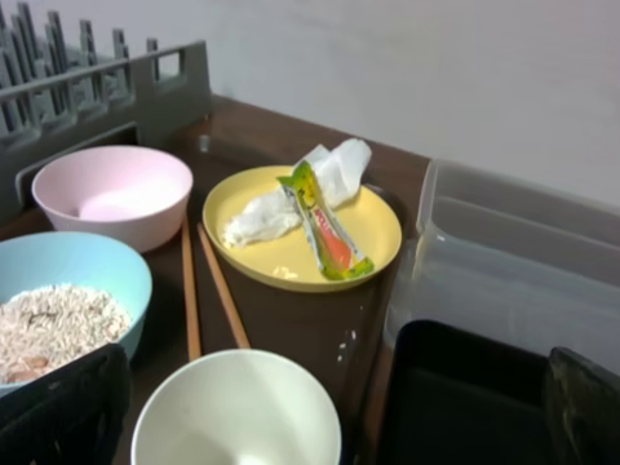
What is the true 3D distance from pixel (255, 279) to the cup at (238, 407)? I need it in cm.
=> roughly 14.1 centimetres
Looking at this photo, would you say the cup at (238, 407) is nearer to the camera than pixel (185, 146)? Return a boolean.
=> true
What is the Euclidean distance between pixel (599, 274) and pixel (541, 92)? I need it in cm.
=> roughly 25.7 centimetres
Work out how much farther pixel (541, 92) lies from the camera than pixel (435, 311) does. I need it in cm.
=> roughly 20.8 centimetres
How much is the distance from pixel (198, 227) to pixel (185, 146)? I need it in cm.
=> roughly 16.1 centimetres
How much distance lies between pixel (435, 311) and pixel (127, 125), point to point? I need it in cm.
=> roughly 37.9 centimetres
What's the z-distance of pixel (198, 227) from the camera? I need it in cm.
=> roughly 38.6 centimetres
